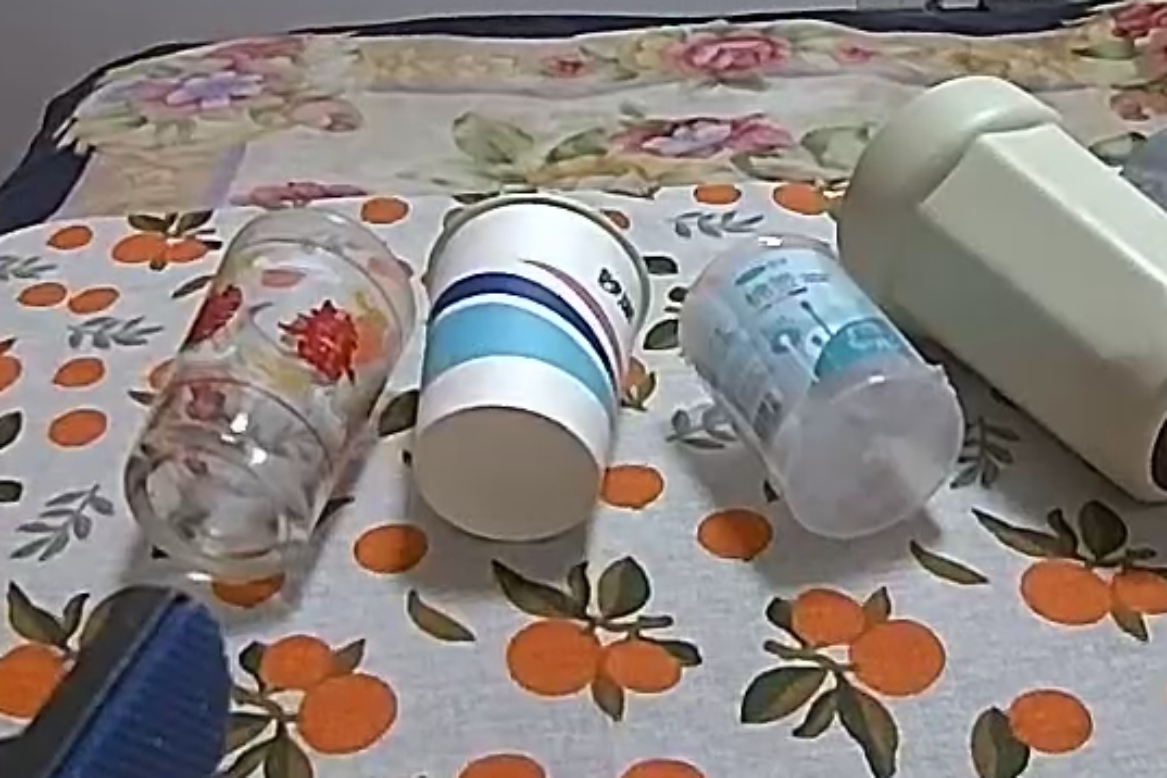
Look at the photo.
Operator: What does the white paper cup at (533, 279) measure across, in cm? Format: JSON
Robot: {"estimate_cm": 5.7}
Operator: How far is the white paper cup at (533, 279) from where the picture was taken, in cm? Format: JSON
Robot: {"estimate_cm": 37.4}
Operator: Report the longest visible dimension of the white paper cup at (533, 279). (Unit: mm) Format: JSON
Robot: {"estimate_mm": 103}
